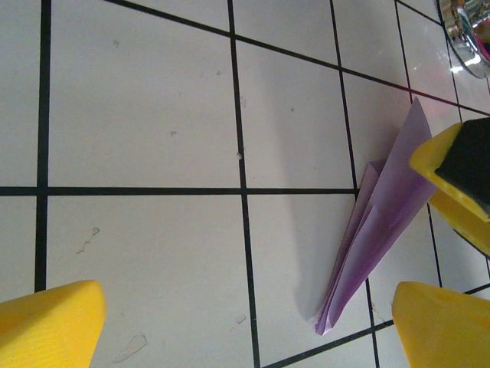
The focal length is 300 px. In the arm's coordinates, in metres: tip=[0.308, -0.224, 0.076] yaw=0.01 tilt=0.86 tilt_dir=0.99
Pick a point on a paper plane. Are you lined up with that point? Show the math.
Paper plane: pixel (383, 222)
Where the gripper would land if lowered vertically: (173, 280)
Error right in the image ≈ 0.158 m
Error up in the image ≈ 0.034 m
Image right, in the arm's axes = (cos(yaw), sin(yaw)) = (cos(0.01), sin(0.01)) = (1.000, 0.010)
Image up, in the arm's axes = (-sin(yaw), cos(yaw)) = (-0.010, 1.000)
Move = error right * image right + error up * image up = 0.158 * (1.000, 0.010) + 0.034 * (-0.010, 1.000) = (0.158, 0.036) m
New position = tip + move = (0.308, -0.224) + (0.158, 0.036) = (0.466, -0.188) m
Length of the move = sqrt(0.158^2 + 0.036^2) = 0.162 m
Lined up (within 0.02 m)? 0.162 >= 0.02, so no
